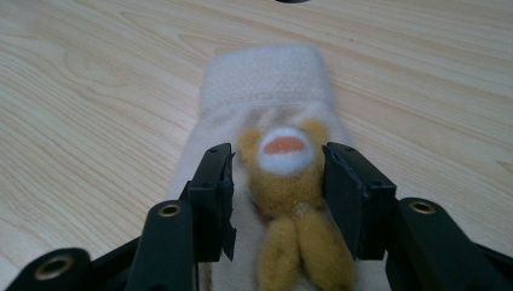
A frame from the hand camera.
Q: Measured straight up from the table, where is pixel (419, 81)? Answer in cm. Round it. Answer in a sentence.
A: Relative to the table, the height of pixel (419, 81) is 0 cm.
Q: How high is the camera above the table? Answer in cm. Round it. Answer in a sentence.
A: The camera is 12 cm above the table.
